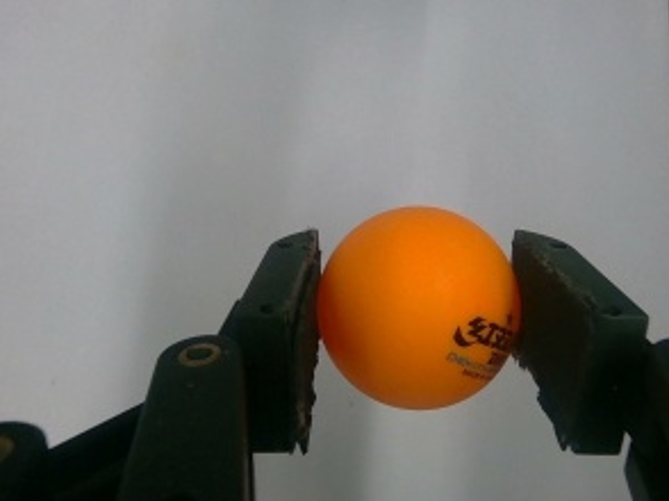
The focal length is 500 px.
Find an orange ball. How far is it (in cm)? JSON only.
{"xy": [417, 306], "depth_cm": 7.9}
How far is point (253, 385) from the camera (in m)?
0.073
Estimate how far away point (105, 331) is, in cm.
21.2
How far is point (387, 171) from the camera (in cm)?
21.7
